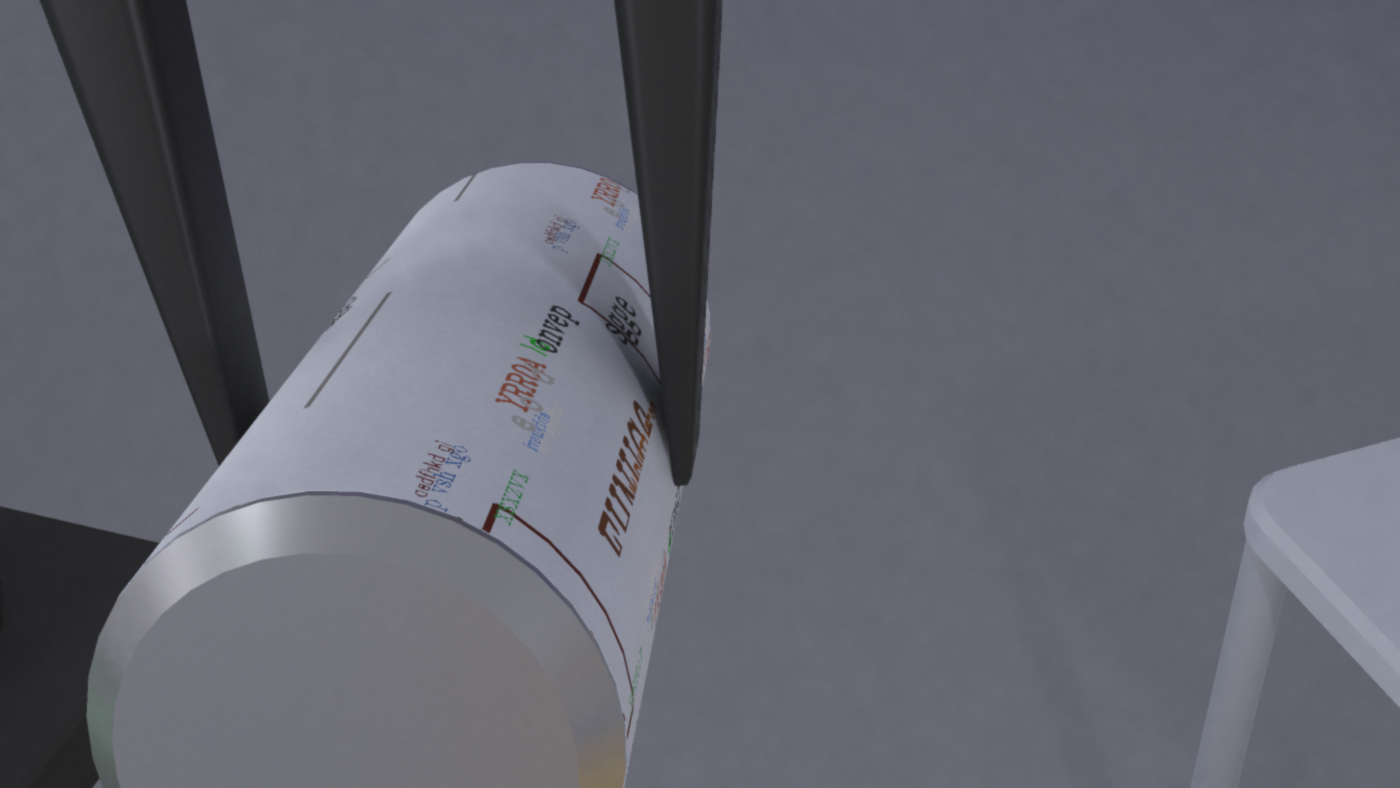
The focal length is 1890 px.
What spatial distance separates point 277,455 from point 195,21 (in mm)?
2581

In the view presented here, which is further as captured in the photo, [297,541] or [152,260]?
[152,260]

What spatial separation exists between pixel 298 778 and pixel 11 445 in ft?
5.906

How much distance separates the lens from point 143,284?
2.095 metres

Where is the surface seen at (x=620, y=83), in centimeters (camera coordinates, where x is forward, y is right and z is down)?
(247.7, -10.4, -40.6)

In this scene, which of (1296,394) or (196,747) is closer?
(196,747)

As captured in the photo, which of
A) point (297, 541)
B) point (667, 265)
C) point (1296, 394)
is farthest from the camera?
point (1296, 394)

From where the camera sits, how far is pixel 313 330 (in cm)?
202.2

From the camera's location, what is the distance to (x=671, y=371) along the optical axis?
227 millimetres

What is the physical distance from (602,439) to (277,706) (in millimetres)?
50

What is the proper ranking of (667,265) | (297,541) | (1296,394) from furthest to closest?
(1296,394) > (667,265) > (297,541)

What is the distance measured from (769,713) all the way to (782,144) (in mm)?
964

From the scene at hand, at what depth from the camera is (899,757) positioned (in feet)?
5.029

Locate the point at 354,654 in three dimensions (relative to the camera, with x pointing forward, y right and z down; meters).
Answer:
(0.176, -0.032, 0.024)

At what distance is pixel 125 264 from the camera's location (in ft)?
6.980

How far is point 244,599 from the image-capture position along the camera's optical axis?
0.174m

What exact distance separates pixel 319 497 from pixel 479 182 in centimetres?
11.7

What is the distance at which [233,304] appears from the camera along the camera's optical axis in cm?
23.7

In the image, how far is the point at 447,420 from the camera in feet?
0.634

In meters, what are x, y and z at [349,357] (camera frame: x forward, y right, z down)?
(0.213, -0.040, -0.004)

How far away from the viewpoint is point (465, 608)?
0.173 meters

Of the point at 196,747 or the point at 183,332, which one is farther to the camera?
the point at 183,332
